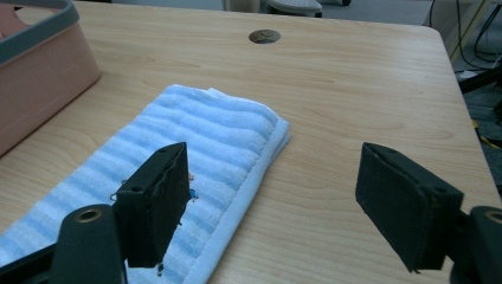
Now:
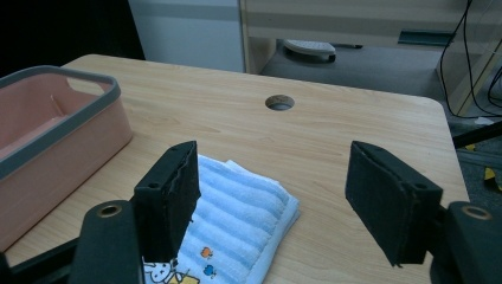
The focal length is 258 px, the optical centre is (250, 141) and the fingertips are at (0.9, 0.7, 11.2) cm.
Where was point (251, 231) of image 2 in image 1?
[237, 153]
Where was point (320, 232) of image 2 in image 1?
[313, 154]
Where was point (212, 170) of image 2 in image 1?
[191, 98]
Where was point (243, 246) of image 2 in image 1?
[228, 167]
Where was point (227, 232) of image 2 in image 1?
[210, 156]
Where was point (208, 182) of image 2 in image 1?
[187, 110]
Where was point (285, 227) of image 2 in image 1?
[275, 150]
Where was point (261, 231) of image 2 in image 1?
[247, 151]
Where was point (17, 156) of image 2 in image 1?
out of view
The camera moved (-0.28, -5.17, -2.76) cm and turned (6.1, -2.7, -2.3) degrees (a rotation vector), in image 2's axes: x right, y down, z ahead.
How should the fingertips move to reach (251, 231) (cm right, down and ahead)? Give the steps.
Match in image 1: (237, 153)
Lens distortion: small
Without the rotation = (237, 153) rotated by (-6.1, 2.7, 2.3) degrees = (248, 180)
Parallax in y = 180 - 231 = -51 px
Pixels from centre = 180 - 141 = 39 px
Depth = (focal length * move down - pixels from centre * move ahead) / parallax = (258 * (-5.17) - 39 * (-2.76)) / (-51) = (-1333.86 - (-107.64)) / (-51) = -1226.22 / (-51) = 24.0 cm
Right of the camera = (x - centre x) * depth / focal length = (251 - 250) * 24.0 / 258 = 0.1 cm
Down from the camera = (y - centre y) * depth / focal length = (231 - 141) * 24.0 / 258 = 8.4 cm
From the fingertips = (right, down, depth) - fingertips = (0.1, 8.4, 24.0) - (0.9, 0.7, 11.2) = (-0.8, 7.7, 12.8) cm
Would the fingertips close on that exact spot? no
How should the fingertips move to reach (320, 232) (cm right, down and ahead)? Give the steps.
Match in image 1: (313, 154)
Lens distortion: small
Without the rotation = (313, 154) rotated by (-6.1, 2.7, 2.3) degrees = (326, 185)
Parallax in y = 185 - 232 = -47 px
Pixels from centre = 185 - 141 = 44 px
Depth = (focal length * move down - pixels from centre * move ahead) / parallax = (258 * (-5.17) - 44 * (-2.76)) / (-47) = (-1333.86 - (-121.44)) / (-47) = -1212.42 / (-47) = 25.8 cm
Right of the camera = (x - centre x) * depth / focal length = (320 - 250) * 25.8 / 258 = 7.0 cm
Down from the camera = (y - centre y) * depth / focal length = (232 - 141) * 25.8 / 258 = 9.1 cm
From the fingertips = (right, down, depth) - fingertips = (7.0, 9.1, 25.8) - (0.9, 0.7, 11.2) = (6.1, 8.4, 14.6) cm
Would the fingertips close on that exact spot? no
